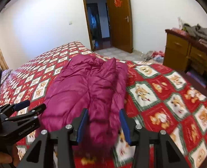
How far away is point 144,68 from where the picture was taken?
1.013 ft

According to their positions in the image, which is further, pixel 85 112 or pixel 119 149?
pixel 119 149

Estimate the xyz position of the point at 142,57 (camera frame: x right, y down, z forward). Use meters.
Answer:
(0.920, -0.645, 1.818)

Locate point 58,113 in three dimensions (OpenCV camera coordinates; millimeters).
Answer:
(-70, 45, 115)

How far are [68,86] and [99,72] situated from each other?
0.075 meters

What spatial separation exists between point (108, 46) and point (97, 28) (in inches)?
57.24

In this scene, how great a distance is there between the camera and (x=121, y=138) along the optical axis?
14.0cm

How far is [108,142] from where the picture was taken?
108mm

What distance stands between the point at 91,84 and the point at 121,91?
63 mm

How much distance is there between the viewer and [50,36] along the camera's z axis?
65.21 inches

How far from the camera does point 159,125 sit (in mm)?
146

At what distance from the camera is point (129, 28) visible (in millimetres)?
1738

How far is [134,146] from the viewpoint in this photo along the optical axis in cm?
12.2

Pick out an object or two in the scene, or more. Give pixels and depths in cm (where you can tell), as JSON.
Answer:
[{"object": "wooden dresser", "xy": [178, 52]}, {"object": "magenta puffer jacket", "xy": [80, 88], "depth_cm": 15.7}, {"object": "red patterned quilt", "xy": [161, 98], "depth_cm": 20.1}]

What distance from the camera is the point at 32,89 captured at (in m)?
0.348

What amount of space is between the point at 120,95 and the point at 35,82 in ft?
1.657

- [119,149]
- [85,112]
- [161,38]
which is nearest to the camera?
[85,112]

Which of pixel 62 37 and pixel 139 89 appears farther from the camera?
pixel 62 37
